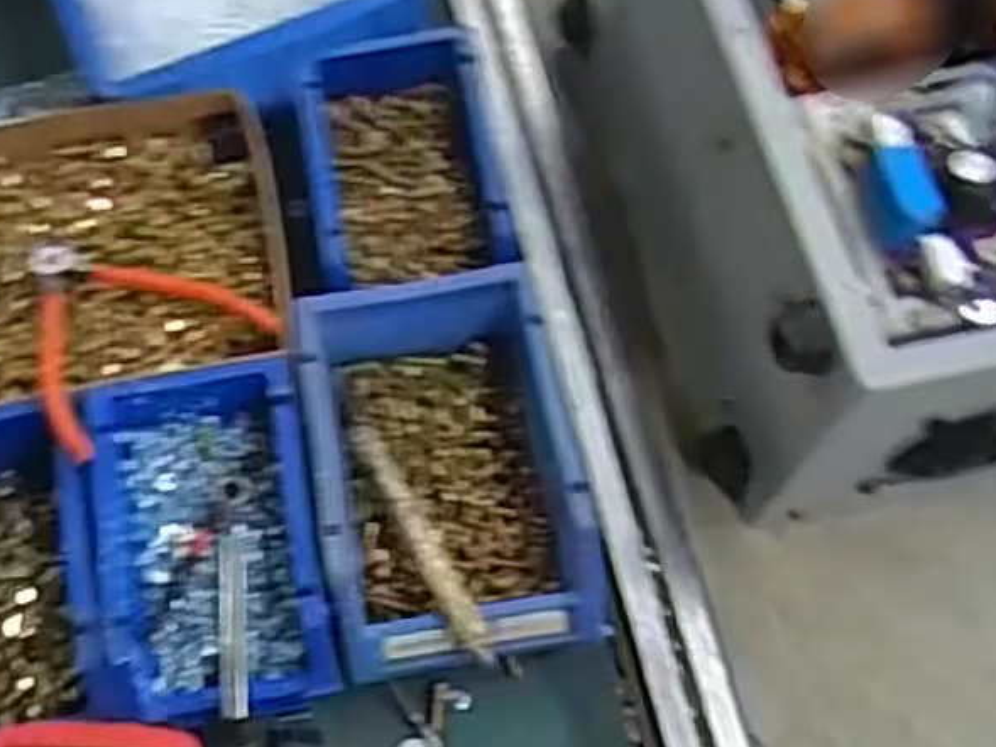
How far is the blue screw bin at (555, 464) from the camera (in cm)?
59.2
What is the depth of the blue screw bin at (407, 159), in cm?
67.2
